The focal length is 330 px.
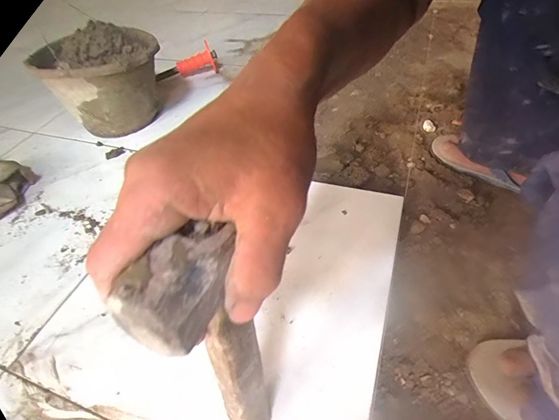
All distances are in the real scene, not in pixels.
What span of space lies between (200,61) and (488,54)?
706mm

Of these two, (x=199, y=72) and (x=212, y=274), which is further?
(x=199, y=72)

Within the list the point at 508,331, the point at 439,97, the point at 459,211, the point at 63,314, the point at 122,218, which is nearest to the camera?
the point at 122,218

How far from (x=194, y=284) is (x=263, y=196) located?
0.145 ft

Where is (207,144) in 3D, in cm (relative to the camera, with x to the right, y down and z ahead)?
(-2.9, -2.6, 13.4)

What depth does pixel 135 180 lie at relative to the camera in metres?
0.13

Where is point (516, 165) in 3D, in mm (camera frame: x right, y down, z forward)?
(349, -65, 492)

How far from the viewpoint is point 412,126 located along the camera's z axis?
0.70 m

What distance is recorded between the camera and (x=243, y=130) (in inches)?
5.46

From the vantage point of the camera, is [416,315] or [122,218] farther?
[416,315]

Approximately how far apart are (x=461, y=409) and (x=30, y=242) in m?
0.62

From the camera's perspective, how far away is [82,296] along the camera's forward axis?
441mm

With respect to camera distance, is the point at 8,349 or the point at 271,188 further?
the point at 8,349

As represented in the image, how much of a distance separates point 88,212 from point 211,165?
0.52 m

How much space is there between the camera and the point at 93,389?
36.0 centimetres

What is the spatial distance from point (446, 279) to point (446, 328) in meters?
0.07

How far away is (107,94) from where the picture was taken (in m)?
0.63

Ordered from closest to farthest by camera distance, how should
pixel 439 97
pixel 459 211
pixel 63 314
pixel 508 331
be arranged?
pixel 508 331
pixel 63 314
pixel 459 211
pixel 439 97

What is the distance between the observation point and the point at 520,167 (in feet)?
1.60

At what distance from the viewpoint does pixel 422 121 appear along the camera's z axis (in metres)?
0.70

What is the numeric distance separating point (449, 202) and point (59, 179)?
69.4 cm

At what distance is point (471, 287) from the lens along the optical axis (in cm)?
43.6

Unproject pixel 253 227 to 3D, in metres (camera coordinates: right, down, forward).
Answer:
(-0.010, 0.007, 0.134)
